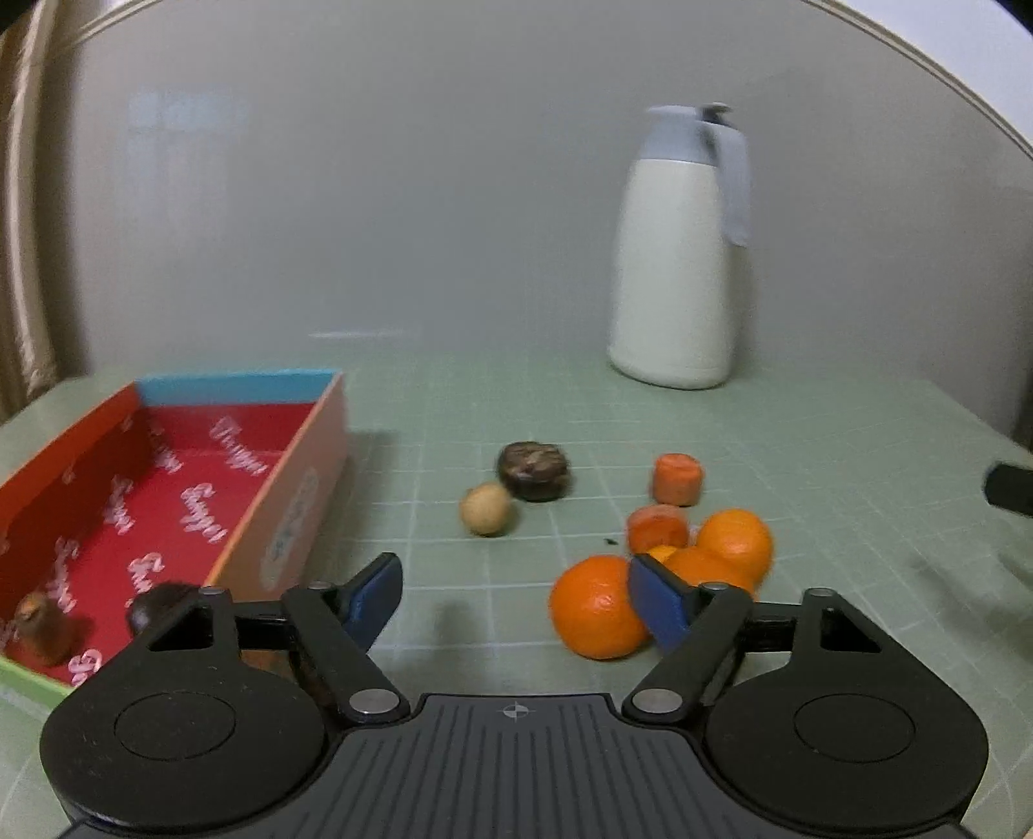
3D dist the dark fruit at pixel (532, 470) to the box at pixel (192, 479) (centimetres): 21.9
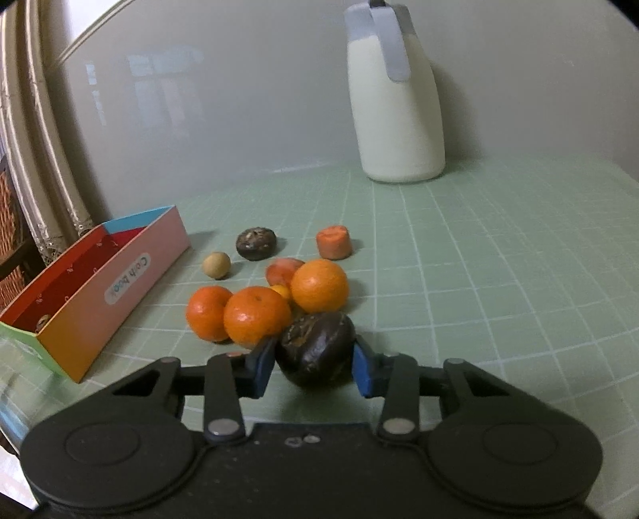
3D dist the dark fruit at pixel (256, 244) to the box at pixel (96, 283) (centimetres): 16.1
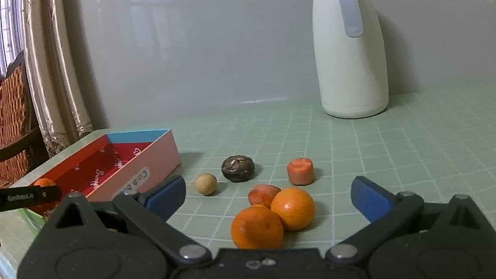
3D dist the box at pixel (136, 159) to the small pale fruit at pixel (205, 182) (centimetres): 9.7
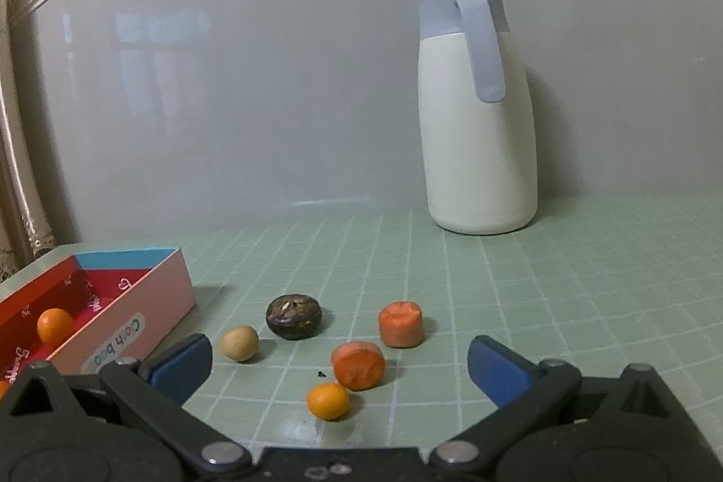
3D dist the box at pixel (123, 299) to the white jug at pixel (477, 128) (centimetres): 34.7
